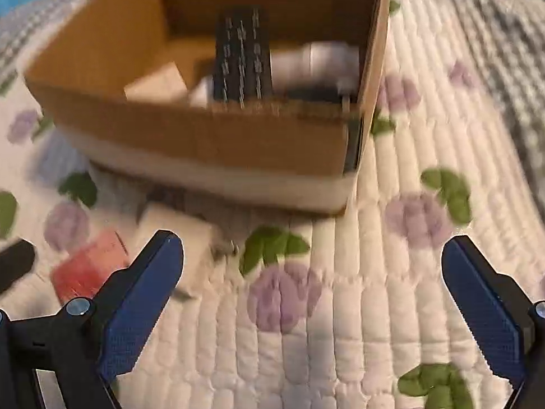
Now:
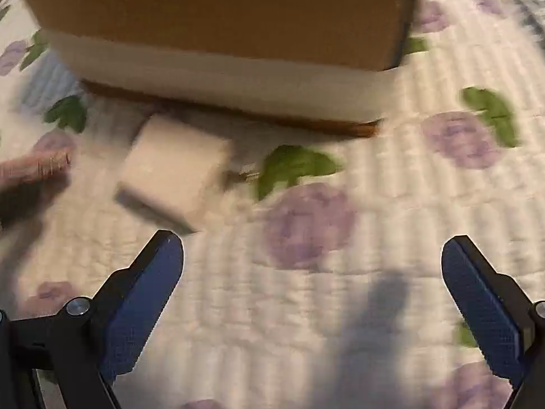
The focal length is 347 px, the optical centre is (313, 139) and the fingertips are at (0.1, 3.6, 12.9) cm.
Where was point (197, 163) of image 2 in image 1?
[192, 241]
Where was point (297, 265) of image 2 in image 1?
[274, 329]
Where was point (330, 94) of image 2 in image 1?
[298, 192]
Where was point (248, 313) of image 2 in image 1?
[235, 364]
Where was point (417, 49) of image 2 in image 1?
[386, 129]
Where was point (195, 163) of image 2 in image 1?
[191, 241]
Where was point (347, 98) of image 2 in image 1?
[312, 195]
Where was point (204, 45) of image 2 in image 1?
[191, 157]
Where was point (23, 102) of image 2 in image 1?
[37, 172]
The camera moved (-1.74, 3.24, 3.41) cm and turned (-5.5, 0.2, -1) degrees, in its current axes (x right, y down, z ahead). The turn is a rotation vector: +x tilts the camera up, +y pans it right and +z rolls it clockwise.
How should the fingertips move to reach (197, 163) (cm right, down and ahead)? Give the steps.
In image 1: (192, 241)
Lens distortion: too large to triangulate
Estimated depth ~ 17.1 cm
Right of the camera ~ -6.0 cm
Down from the camera ~ 1.3 cm
Offset = (right, down, depth) - fingertips = (-6.0, 1.3, 17.1) - (0.1, 3.6, 12.9) = (-6.1, -2.3, 4.2) cm
Between the fingers? no
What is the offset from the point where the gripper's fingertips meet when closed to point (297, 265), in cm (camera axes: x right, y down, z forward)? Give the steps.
In image 1: (274, 329)
Lens distortion: too large to triangulate
Estimated depth ~ 14.9 cm
Right of the camera ~ -0.7 cm
Down from the camera ~ 5.7 cm
Offset = (right, down, depth) - fingertips = (-0.7, 5.7, 14.9) - (0.1, 3.6, 12.9) = (-0.8, 2.1, 2.0) cm
Between the fingers? no
